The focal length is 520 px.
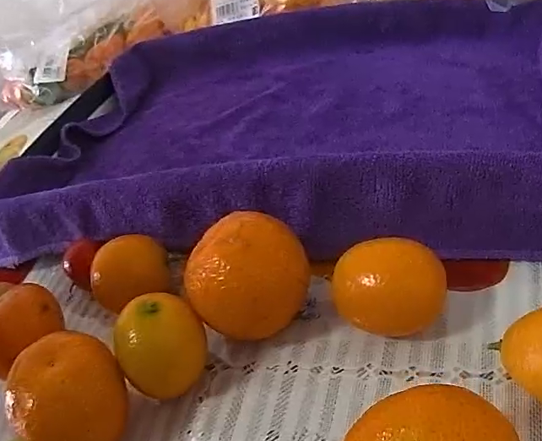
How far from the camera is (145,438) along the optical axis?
0.534 ft

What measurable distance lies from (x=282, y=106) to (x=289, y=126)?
1.14 inches

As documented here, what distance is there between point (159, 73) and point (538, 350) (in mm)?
357

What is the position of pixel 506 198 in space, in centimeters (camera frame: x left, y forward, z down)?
(-7.7, 16.3, -0.9)

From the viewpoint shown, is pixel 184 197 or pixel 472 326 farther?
pixel 184 197

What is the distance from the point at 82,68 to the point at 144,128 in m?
0.180

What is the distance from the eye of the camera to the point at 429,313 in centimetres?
14.9

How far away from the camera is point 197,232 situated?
0.697 feet

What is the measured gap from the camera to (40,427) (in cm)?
14.2

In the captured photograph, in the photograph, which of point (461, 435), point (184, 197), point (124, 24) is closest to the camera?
point (461, 435)

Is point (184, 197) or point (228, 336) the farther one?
point (184, 197)

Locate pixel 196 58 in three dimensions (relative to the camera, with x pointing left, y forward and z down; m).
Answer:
(0.063, 0.392, -0.125)

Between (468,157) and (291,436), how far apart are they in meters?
0.107

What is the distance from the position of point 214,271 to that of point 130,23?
0.412 metres

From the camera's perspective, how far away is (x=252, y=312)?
162 millimetres

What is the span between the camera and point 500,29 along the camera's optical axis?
302 millimetres

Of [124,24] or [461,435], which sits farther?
[124,24]

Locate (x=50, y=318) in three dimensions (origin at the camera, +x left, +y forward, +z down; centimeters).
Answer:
(9.2, 19.8, 3.4)

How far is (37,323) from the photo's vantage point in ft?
0.635

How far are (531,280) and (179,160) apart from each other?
0.198 metres

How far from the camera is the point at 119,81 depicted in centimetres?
37.7

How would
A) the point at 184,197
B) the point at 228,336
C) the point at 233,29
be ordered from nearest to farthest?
the point at 228,336
the point at 184,197
the point at 233,29

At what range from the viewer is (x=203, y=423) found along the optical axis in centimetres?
16.0
